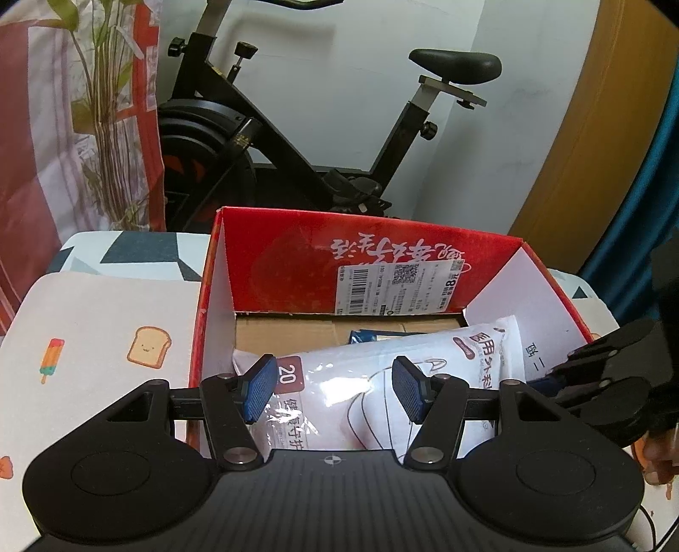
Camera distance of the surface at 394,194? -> 122.8 cm
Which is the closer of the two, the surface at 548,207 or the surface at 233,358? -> the surface at 233,358
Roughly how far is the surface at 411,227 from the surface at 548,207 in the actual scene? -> 55.7 cm
